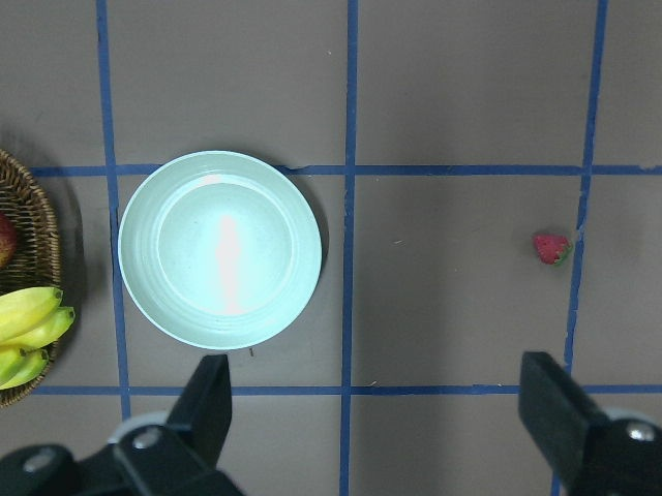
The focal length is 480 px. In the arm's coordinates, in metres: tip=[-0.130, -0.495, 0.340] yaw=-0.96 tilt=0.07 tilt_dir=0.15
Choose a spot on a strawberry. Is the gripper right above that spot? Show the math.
Strawberry: pixel (552, 247)
Where the gripper would land: (348, 237)
Error right in the picture ≈ 0.201 m
Error up in the picture ≈ -0.011 m
Picture right, in the arm's axes = (cos(yaw), sin(yaw)) = (cos(-0.96), sin(-0.96)) = (0.574, -0.819)
Picture up, in the arm's axes = (-sin(yaw), cos(yaw)) = (0.819, 0.574)
Move = error right × picture right + error up × picture up = 0.201 × (0.574, -0.819) + (-0.011) × (0.819, 0.574) = (0.106, -0.171) m
Goal = tip + move = (-0.130, -0.495) + (0.106, -0.171) = (-0.024, -0.666) m
Length of the move = √(0.106² + (-0.171)²) = 0.201 m
Lined up (within 0.02 m)? 0.201 ≥ 0.02, so no
